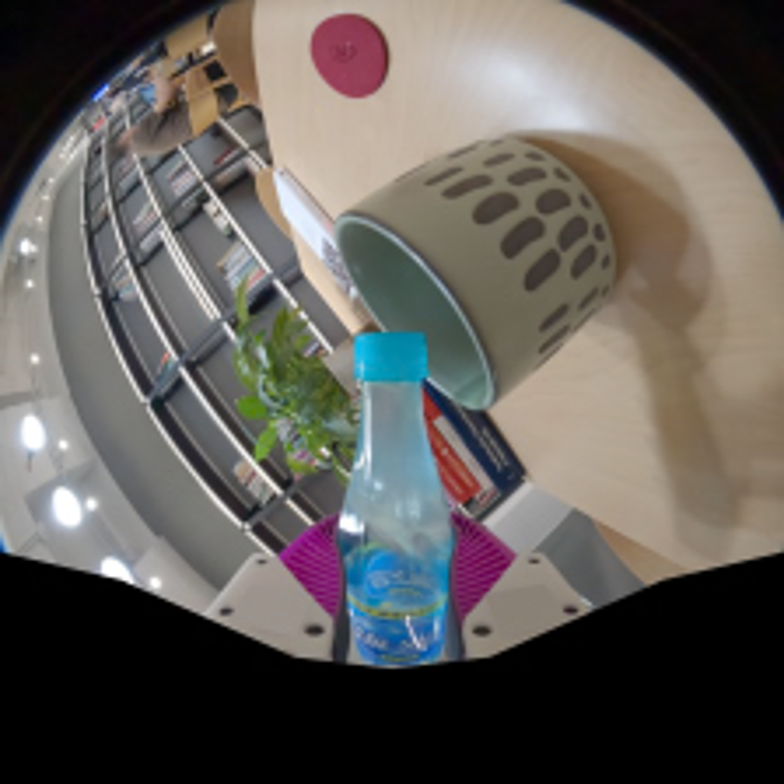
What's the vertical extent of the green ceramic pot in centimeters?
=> 9.0 cm
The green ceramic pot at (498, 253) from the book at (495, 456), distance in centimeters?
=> 39.8 cm
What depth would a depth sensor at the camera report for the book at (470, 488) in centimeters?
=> 44.2 cm
